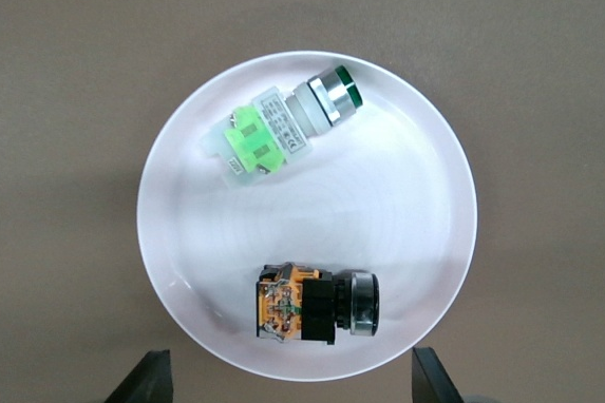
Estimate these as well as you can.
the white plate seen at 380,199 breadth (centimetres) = 18
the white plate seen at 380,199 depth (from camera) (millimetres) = 237
